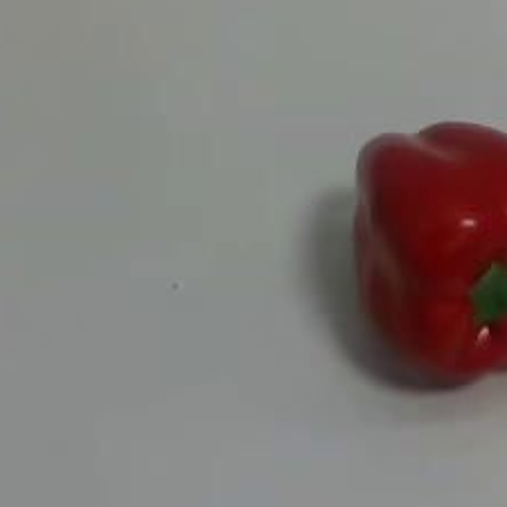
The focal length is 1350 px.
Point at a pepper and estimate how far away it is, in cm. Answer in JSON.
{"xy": [469, 246], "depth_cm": 41.3}
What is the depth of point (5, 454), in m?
0.427
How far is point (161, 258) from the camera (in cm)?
47.9
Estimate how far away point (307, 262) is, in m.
0.481
